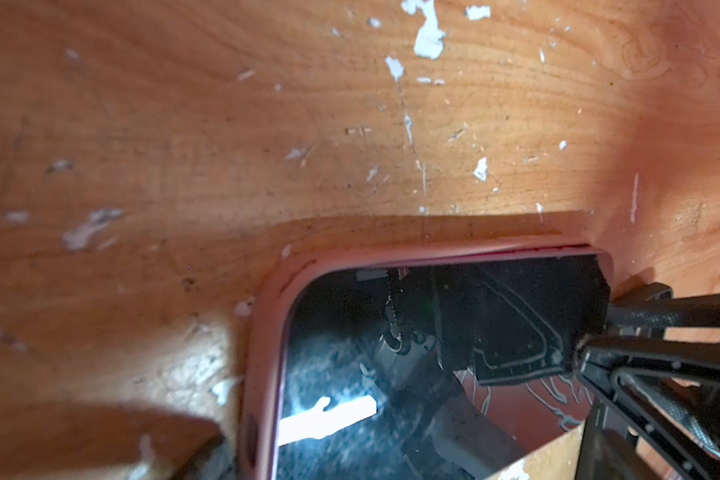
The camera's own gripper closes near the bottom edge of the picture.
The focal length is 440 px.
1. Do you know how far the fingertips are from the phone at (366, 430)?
Approximately 1.6 centimetres.
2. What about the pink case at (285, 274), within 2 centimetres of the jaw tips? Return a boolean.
False
